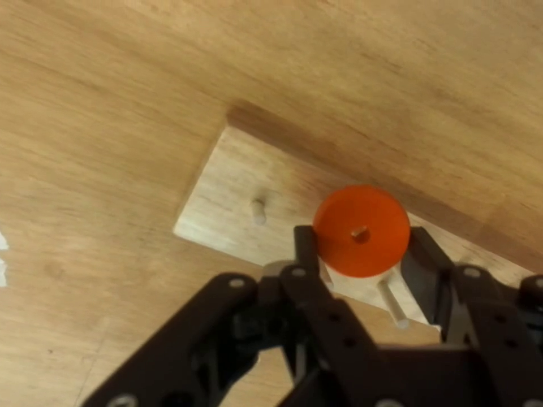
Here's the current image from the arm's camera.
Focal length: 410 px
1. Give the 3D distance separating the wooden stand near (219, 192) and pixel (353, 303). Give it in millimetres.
Approx. 105 millimetres
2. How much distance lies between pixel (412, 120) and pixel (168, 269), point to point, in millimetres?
Approx. 132 millimetres
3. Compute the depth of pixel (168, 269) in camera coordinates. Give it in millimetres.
Approx. 200 millimetres
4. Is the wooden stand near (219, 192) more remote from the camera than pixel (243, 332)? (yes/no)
Yes
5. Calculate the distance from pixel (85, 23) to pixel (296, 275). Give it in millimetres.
Approx. 113 millimetres
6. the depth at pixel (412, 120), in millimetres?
Approx. 182 millimetres
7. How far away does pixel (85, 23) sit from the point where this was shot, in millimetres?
Approx. 146 millimetres
